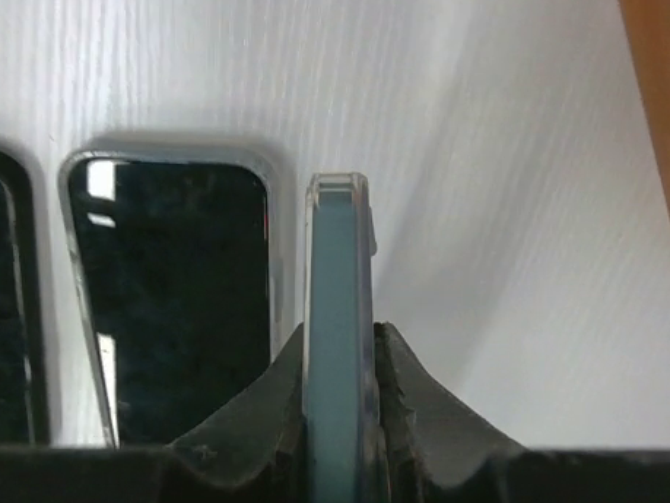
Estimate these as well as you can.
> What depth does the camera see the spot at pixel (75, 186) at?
22 cm.
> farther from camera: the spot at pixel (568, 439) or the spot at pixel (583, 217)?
The spot at pixel (568, 439).
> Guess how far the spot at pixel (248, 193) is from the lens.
22 cm.
